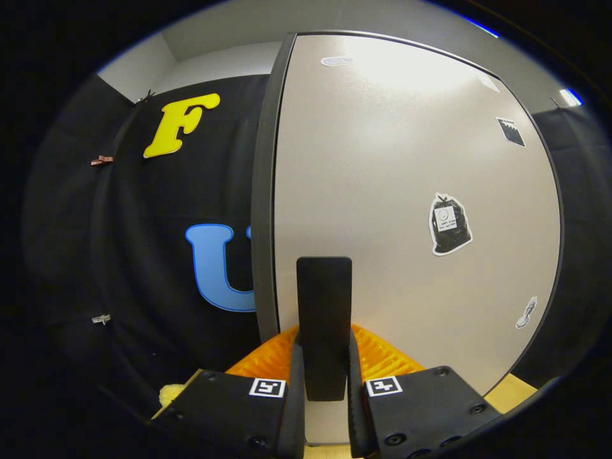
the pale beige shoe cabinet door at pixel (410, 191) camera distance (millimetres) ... 142
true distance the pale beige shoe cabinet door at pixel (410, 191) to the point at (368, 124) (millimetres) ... 75
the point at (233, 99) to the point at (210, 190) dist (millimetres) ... 436
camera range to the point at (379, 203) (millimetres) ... 142
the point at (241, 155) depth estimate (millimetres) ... 608
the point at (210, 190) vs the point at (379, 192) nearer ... point at (379, 192)
